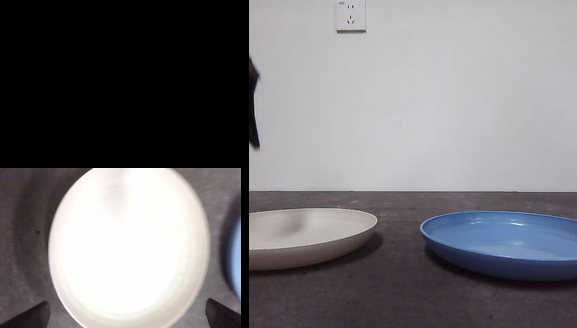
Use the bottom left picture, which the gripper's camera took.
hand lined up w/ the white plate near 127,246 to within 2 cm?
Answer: Yes.
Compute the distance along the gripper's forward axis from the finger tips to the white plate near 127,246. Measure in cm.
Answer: 13.8 cm.
